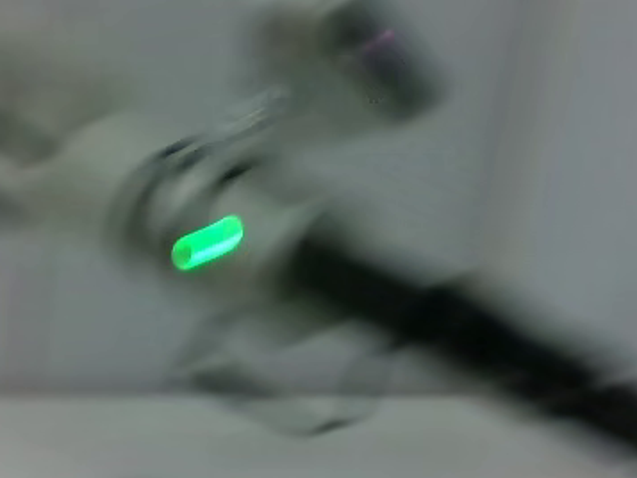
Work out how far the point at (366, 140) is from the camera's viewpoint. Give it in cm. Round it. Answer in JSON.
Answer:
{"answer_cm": 85}
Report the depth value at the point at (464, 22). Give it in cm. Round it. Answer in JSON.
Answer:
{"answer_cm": 86}
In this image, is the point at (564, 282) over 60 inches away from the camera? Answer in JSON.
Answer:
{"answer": false}
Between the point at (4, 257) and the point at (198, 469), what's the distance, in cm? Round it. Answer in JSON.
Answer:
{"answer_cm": 23}
